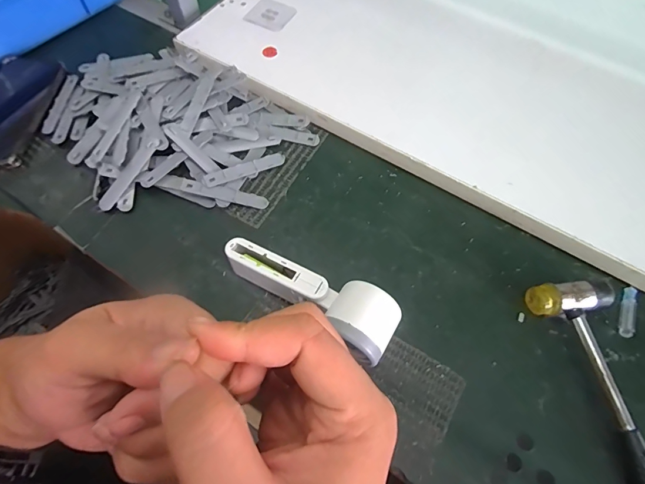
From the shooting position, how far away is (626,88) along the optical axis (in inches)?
18.62

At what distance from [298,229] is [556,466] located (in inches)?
12.10

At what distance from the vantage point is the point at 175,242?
39.3 centimetres

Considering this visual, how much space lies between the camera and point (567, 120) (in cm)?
48.3

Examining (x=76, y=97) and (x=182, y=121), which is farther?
(x=76, y=97)

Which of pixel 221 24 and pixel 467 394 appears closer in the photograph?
pixel 467 394

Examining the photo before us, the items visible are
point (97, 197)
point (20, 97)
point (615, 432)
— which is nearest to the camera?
point (615, 432)

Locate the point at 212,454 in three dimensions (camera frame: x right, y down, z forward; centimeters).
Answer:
(-3.3, 6.4, 11.5)

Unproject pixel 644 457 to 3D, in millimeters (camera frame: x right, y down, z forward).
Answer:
(256, 171, 304)

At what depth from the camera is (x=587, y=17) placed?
0.523m

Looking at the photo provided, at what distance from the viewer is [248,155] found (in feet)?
1.437

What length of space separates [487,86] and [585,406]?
405 mm

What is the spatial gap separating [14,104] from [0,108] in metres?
0.019

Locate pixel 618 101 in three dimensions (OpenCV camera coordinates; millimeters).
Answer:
(363, -172, 468)

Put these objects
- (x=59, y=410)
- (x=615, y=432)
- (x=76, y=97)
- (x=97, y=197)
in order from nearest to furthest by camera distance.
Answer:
1. (x=59, y=410)
2. (x=615, y=432)
3. (x=97, y=197)
4. (x=76, y=97)

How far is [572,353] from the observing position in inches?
14.06

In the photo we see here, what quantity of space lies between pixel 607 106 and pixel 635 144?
0.060m

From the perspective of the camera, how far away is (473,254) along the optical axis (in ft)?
1.316

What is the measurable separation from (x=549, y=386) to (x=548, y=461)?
0.199ft

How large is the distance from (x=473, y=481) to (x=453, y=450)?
1.02 inches

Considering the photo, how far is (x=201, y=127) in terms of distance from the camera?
435mm

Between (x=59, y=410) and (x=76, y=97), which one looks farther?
(x=76, y=97)

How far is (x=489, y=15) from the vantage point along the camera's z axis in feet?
1.722
